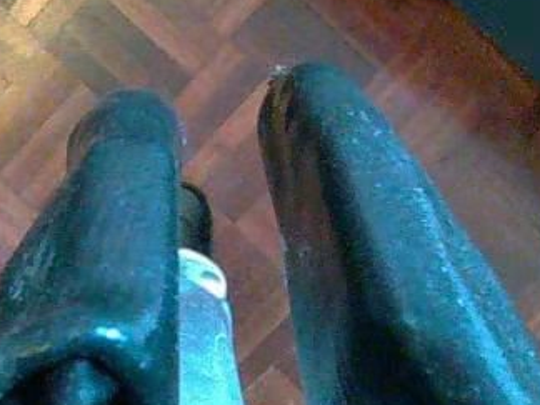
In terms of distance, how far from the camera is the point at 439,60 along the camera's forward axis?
2.148ft

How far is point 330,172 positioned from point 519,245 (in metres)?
0.67

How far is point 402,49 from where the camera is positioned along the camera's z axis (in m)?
0.65

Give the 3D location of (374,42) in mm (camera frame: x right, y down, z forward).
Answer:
(99, -155, 649)

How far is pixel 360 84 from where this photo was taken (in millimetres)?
656

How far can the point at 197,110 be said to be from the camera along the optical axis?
65.1 cm

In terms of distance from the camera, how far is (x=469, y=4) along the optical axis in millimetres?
600

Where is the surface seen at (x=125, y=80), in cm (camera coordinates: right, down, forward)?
(-14.3, -12.0, 64.1)

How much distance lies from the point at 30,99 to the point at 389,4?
36.1 centimetres

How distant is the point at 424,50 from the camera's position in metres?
0.65

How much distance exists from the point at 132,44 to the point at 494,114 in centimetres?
36.1

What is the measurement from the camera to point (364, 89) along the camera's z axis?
657 mm

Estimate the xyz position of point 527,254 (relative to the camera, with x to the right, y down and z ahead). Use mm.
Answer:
(259, 52, 698)

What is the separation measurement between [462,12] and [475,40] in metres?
0.04

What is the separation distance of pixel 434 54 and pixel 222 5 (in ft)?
0.69

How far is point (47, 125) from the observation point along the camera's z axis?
0.64 m

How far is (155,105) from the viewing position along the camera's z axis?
0.08 m
